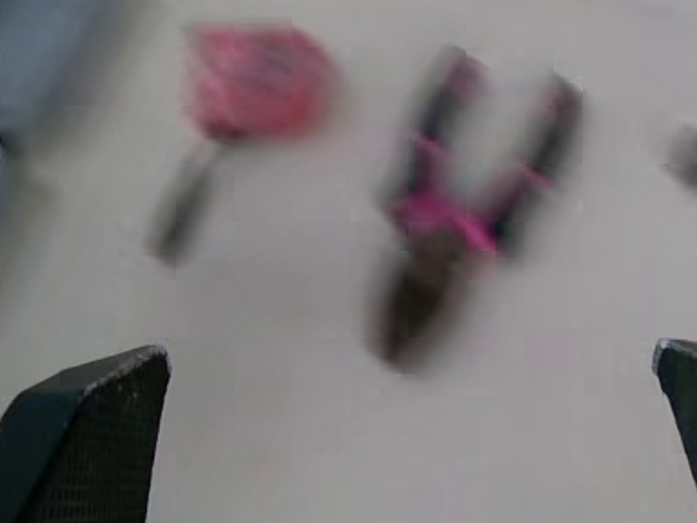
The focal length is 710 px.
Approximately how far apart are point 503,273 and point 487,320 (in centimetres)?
2.2

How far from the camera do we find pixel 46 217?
27.6 centimetres

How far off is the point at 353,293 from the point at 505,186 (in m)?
0.08

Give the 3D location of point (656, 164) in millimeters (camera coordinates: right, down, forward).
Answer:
(125, -39, 292)

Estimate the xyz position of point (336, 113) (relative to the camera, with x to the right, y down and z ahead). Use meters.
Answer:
(-0.005, -0.062, 0.303)

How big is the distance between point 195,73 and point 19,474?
0.28 meters

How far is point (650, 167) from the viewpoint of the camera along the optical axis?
29.1 centimetres

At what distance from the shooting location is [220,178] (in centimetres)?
28.5

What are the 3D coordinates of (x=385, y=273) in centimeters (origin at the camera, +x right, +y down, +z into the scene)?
(1.3, 0.4, 25.7)

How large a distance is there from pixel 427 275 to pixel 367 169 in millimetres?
55

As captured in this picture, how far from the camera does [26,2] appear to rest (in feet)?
1.13

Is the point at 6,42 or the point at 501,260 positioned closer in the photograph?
the point at 501,260

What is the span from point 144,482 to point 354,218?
190mm

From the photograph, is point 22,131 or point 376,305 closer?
point 376,305

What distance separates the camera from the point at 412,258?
260 mm

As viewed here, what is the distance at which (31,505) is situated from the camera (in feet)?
0.19

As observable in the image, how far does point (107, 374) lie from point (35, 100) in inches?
10.55

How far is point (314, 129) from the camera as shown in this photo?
298 mm

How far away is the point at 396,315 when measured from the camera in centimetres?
24.7

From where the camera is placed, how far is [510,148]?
0.29 m
